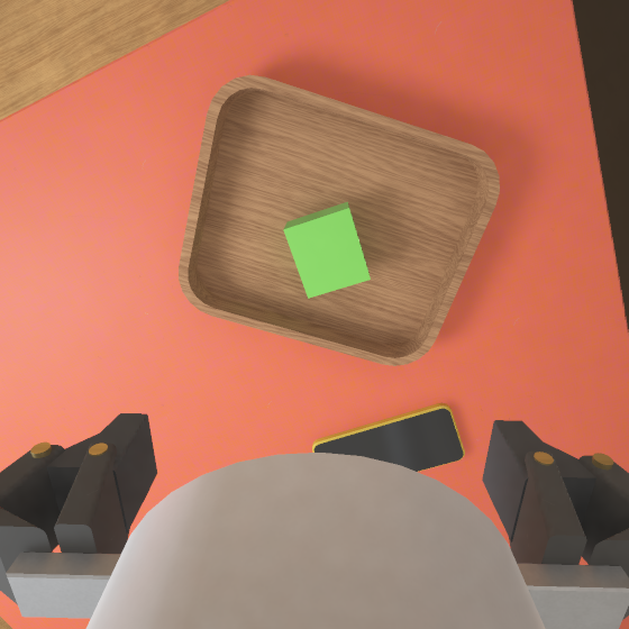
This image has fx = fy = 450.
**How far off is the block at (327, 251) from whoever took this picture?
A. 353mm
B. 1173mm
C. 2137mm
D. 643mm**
A

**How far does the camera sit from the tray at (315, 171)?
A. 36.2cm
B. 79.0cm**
A

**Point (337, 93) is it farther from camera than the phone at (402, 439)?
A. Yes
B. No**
B

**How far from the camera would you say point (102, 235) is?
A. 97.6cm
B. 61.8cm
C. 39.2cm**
C

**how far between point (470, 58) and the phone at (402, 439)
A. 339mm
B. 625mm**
A

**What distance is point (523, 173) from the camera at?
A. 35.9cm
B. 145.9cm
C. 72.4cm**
A

